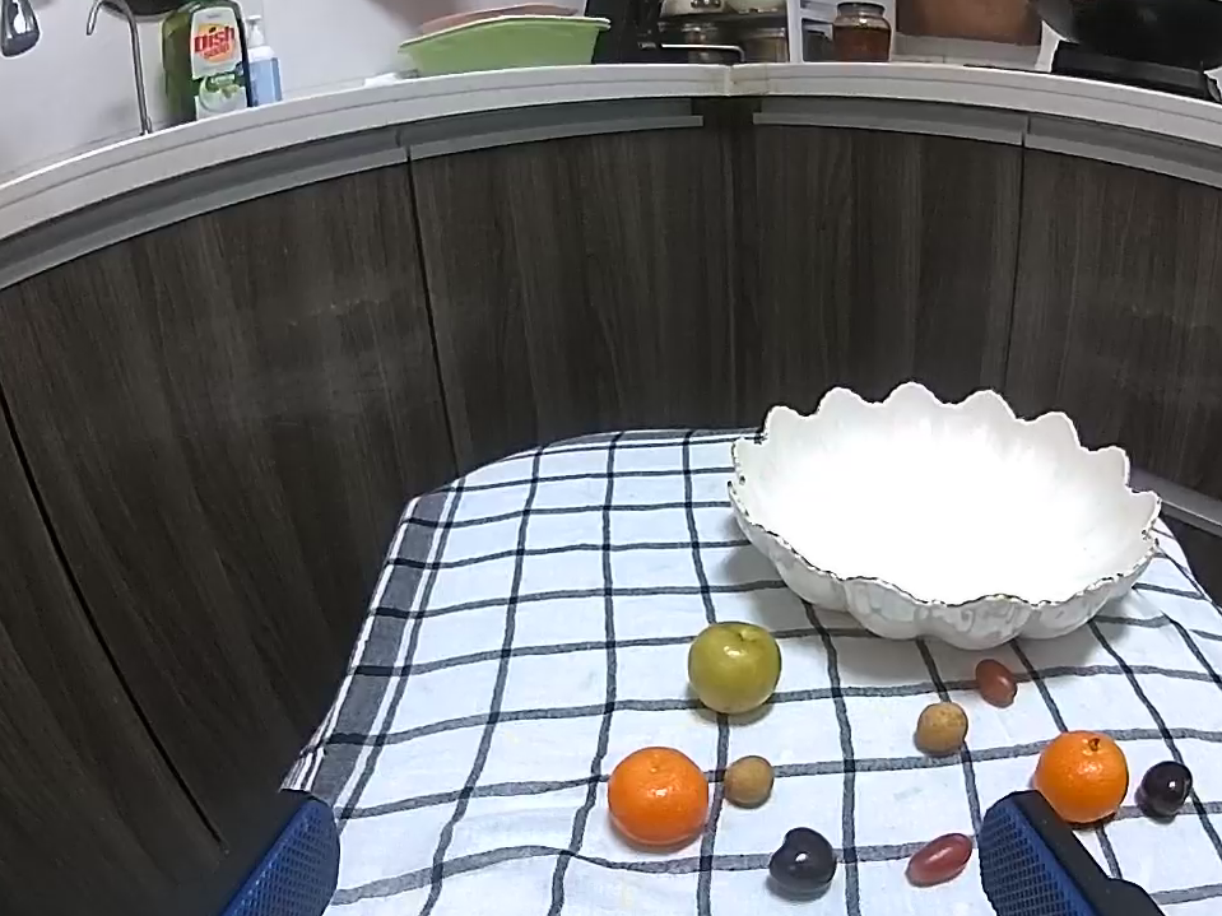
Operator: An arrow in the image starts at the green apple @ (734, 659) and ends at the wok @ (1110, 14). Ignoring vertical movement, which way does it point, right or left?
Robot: right
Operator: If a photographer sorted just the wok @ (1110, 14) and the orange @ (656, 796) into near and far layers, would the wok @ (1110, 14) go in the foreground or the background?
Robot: the background
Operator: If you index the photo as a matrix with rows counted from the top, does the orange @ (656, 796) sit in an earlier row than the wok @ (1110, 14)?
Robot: no
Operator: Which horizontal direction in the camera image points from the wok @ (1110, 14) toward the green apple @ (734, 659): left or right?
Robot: left
